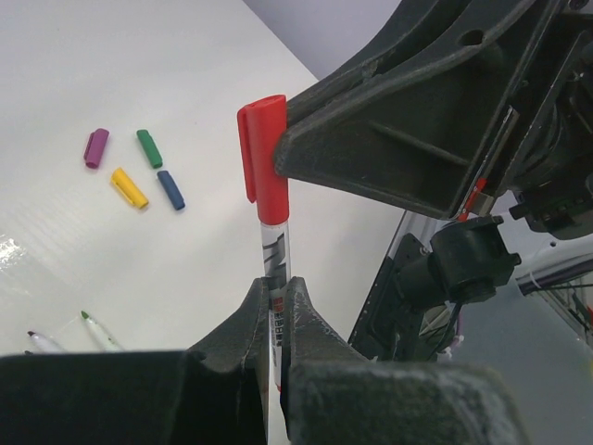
<question>Can you tell me which is farther away, the surface at column 153, row 397 or the surface at column 137, row 43?</question>
<answer>The surface at column 137, row 43.</answer>
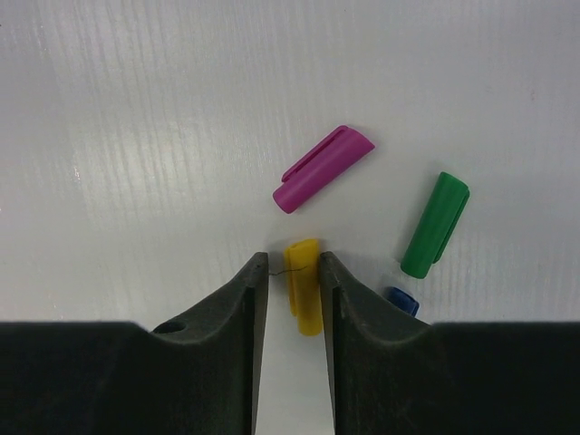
<question>Can you tell me which is farther away, the surface at column 460, row 99 or the surface at column 373, row 317?</question>
<answer>The surface at column 460, row 99.</answer>
